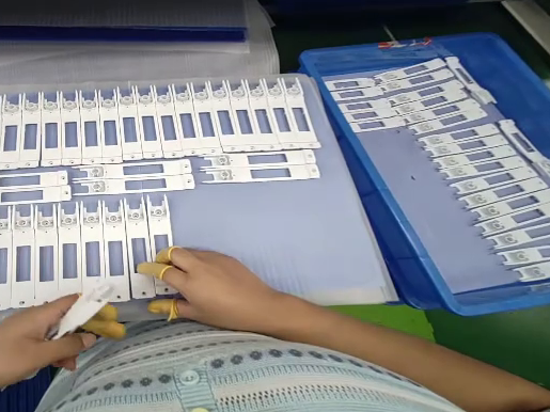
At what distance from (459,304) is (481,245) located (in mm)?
178

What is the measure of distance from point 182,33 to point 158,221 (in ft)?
1.379

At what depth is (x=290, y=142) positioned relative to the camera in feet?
1.497

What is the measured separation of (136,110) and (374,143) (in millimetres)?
433

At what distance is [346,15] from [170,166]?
35.19 inches

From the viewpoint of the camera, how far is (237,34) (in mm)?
537

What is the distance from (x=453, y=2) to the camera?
1030 mm

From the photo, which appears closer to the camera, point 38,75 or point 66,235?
point 66,235

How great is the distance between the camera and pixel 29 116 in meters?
0.337

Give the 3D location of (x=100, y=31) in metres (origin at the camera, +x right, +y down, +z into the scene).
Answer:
(-0.264, -0.375, 0.448)

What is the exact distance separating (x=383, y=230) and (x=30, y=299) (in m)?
0.493

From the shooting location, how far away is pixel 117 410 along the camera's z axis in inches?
7.10

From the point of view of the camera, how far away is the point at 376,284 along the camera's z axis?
45.3 centimetres

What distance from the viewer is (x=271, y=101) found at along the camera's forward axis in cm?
46.9

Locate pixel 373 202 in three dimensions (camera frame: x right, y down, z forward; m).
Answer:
(0.128, -0.011, 0.577)

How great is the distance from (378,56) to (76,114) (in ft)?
1.936

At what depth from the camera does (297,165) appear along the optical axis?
0.450 metres

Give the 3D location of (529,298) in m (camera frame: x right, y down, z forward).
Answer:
(0.289, 0.146, 0.590)

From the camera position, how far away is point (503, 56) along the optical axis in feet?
2.425
